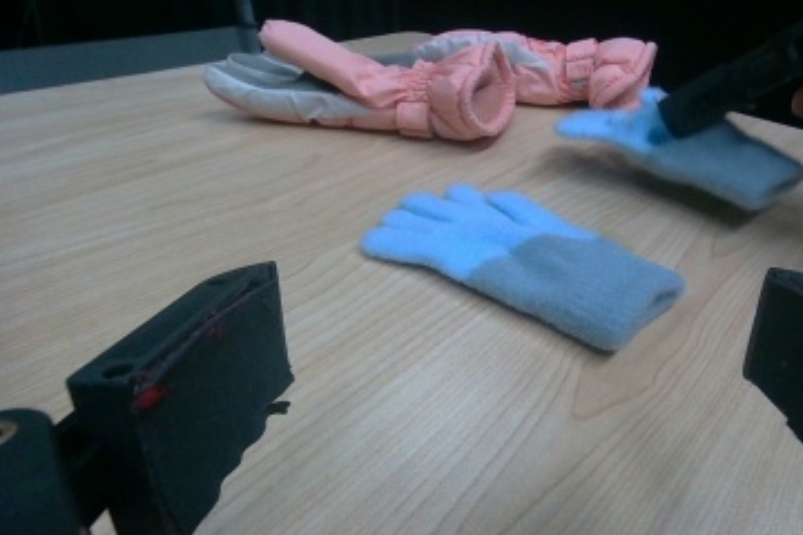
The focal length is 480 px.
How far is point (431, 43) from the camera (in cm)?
37.8
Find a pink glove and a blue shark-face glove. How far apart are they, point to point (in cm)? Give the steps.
Pink glove: at (444, 96), depth ≈ 29.3 cm
Blue shark-face glove: at (719, 161), depth ≈ 24.9 cm
Offset across the image ≈ 15.2 cm
Depth offset = 29.3 − 24.9 = 4.4 cm
Total distance = √(offset across the image² + depth offset²) = √(15.2² + 4.4²) = 15.8 cm
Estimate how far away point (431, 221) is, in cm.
22.7
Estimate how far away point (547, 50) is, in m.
0.388
